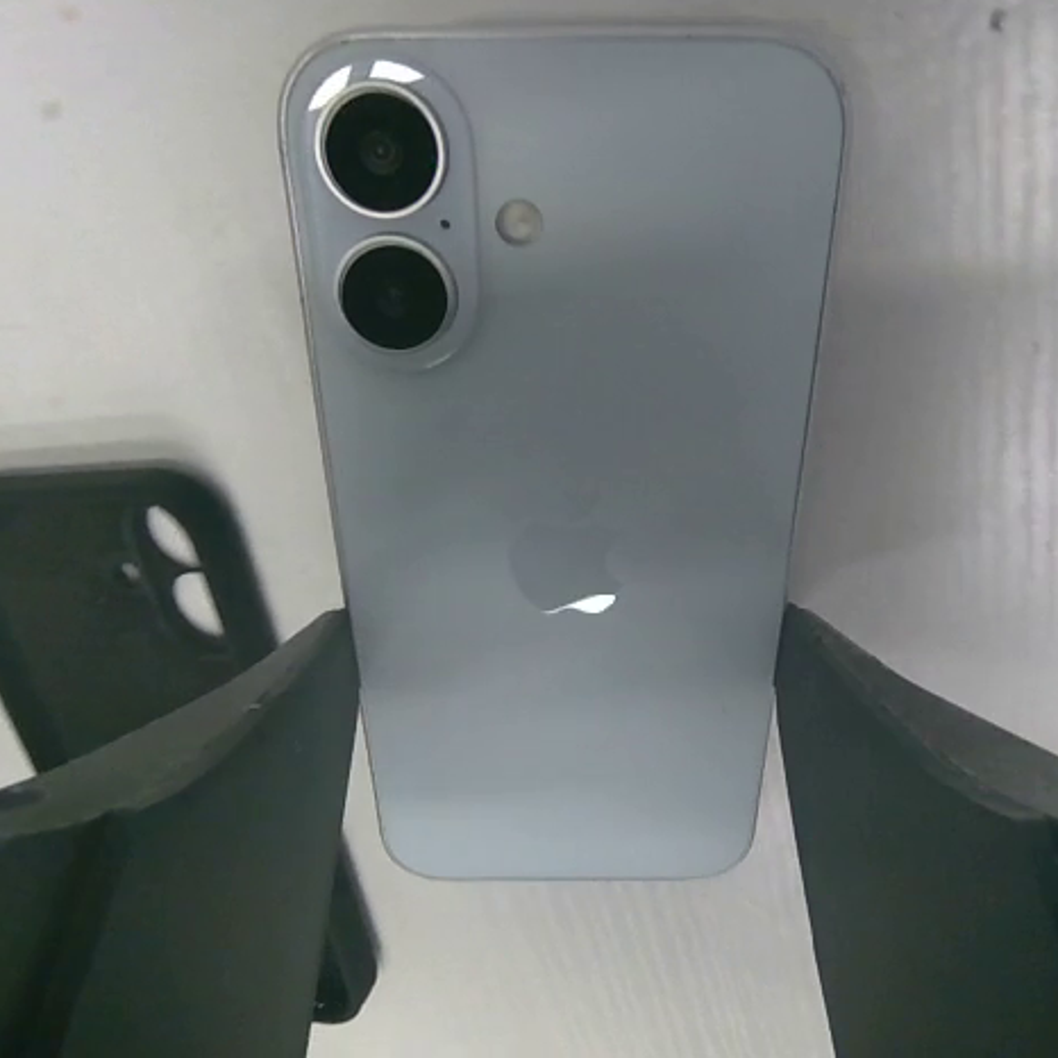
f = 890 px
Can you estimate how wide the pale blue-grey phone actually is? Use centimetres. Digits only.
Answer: 6.8
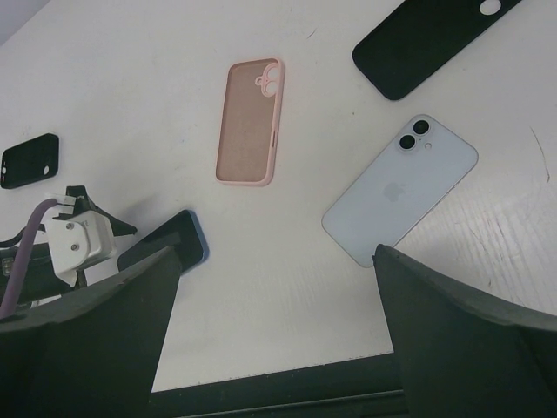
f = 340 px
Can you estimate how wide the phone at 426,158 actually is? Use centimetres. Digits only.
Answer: 7.0
